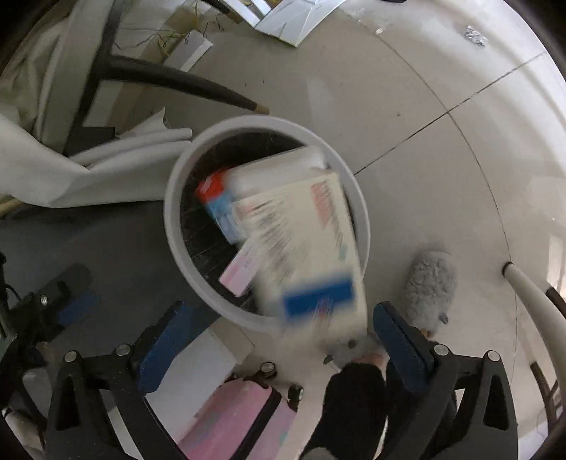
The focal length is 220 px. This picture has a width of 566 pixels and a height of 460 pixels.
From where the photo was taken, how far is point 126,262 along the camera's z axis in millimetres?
337

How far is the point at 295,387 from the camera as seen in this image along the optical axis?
1.962 feet

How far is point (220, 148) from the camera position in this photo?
0.719 ft

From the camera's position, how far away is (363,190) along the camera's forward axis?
1.225 ft

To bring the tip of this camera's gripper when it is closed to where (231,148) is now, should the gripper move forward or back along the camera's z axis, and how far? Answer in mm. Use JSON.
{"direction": "forward", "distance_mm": 97}

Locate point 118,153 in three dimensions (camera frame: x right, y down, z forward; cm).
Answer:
(-25.5, -14.0, 25.2)

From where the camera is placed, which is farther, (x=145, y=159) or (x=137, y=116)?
(x=137, y=116)

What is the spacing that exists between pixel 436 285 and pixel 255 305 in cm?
34.6

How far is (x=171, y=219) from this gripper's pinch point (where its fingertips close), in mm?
185

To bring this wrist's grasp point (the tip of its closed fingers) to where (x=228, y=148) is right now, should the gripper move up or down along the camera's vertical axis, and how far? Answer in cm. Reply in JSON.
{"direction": "up", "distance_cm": 14.2}

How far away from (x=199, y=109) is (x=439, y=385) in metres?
0.61

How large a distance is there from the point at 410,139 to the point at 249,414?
781 mm

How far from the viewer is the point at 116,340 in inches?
11.01

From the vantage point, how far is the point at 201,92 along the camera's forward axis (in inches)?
9.16

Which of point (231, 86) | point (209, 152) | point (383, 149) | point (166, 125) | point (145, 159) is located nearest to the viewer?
point (209, 152)

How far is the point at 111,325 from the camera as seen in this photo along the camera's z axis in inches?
11.05

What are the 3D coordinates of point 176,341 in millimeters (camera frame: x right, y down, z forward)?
(-49, 46, 86)

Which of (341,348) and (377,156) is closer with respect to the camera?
(377,156)

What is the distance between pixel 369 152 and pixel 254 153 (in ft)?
0.73

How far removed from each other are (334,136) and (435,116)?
20.4 centimetres

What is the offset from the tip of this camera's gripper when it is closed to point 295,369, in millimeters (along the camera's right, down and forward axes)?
(42, 347, 446)

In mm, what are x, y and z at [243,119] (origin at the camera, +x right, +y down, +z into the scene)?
(-34, -109, 172)

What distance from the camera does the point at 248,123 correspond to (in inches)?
6.75

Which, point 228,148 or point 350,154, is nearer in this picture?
point 228,148

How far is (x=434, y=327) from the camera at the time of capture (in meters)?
0.33

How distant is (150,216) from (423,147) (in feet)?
1.81

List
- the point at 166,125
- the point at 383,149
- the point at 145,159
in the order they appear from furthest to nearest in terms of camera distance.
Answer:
the point at 166,125
the point at 383,149
the point at 145,159
